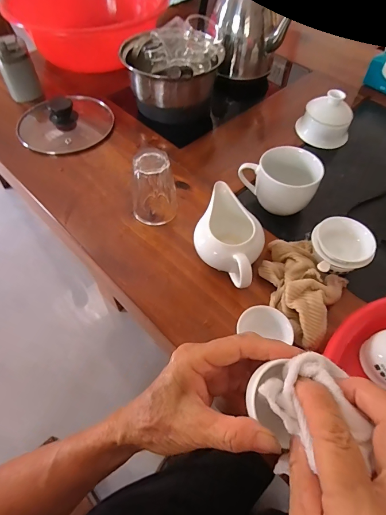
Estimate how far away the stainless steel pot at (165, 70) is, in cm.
53.6
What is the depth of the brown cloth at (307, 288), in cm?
35.3
